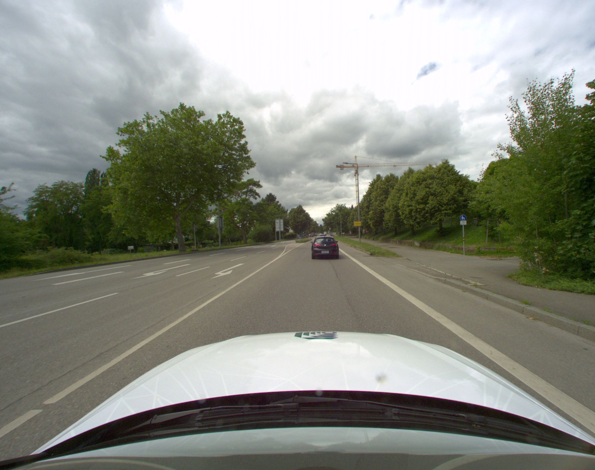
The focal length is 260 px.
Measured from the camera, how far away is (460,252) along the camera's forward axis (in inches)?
770

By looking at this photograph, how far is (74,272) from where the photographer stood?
40.7 ft

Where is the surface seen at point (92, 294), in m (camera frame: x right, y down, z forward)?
(-5.60, 1.62, 7.46)

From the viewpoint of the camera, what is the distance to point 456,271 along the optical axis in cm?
1002

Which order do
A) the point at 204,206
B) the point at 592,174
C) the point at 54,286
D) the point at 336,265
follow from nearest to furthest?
the point at 592,174
the point at 54,286
the point at 336,265
the point at 204,206

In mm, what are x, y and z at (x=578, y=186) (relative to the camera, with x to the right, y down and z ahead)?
(6731, -1155, 5778)

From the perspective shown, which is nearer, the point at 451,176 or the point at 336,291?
the point at 336,291

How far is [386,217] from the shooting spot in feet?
119

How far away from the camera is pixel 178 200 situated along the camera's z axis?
26.7 metres

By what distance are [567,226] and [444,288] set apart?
3323 millimetres

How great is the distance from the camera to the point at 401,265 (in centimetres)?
1170

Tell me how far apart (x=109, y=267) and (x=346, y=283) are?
42.8ft

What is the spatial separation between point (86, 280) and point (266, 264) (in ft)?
23.6

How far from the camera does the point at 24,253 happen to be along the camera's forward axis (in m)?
16.5

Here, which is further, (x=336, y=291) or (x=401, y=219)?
(x=401, y=219)

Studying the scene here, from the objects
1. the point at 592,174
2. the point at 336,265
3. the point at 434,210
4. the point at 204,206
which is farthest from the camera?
the point at 204,206

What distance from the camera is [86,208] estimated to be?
8330cm

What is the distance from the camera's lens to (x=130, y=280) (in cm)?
976

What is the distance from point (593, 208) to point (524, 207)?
165 cm

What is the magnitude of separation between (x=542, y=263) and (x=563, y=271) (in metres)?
0.48

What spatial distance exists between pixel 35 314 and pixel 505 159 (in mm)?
12847

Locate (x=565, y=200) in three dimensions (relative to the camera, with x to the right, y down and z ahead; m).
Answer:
(8.18, -1.05, 7.39)

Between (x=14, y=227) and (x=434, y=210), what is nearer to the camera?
(x=14, y=227)
